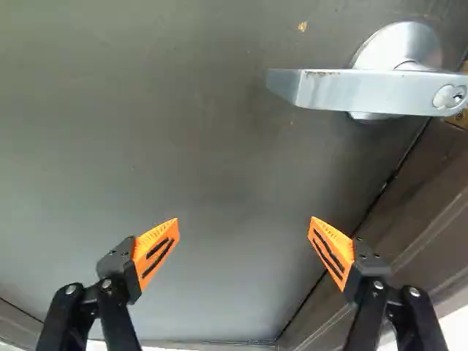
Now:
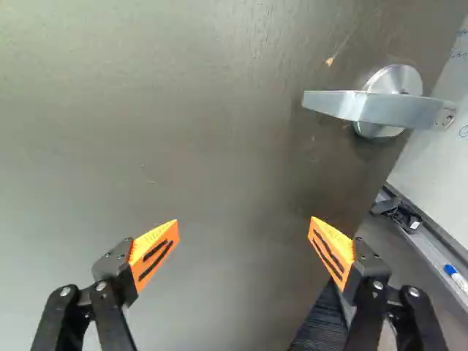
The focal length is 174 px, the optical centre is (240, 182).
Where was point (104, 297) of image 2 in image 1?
on the gripper
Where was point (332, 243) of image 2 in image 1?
on the gripper
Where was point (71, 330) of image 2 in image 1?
on the gripper
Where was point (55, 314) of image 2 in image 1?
on the gripper
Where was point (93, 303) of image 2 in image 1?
on the gripper
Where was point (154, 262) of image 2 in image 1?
on the gripper
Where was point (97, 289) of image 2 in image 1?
on the gripper
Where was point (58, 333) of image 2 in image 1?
on the gripper
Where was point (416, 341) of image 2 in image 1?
on the gripper
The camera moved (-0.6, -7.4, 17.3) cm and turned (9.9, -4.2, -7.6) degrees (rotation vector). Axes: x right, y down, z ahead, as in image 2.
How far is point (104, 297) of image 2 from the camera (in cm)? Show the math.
In image 1: it moves with the camera, so can't triangulate
Depth by eye ≈ 9.5 cm
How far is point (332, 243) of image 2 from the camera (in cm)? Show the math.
In image 1: it moves with the camera, so can't triangulate
Depth by eye ≈ 13.8 cm
